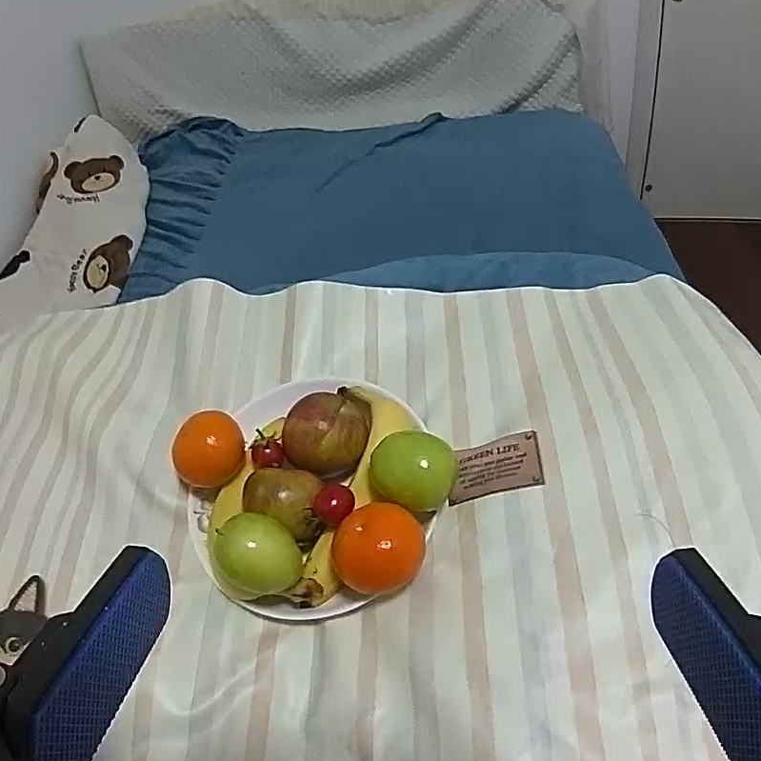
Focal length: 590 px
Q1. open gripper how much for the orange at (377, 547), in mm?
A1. 62 millimeters

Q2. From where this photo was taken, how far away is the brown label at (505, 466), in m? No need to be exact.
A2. 0.44 meters

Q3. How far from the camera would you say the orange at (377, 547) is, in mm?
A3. 374 millimeters

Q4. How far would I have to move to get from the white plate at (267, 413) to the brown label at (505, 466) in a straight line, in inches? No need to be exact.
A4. 8 inches

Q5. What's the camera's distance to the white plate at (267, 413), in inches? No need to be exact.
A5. 20 inches

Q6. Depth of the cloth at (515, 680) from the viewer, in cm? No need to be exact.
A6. 33 centimeters

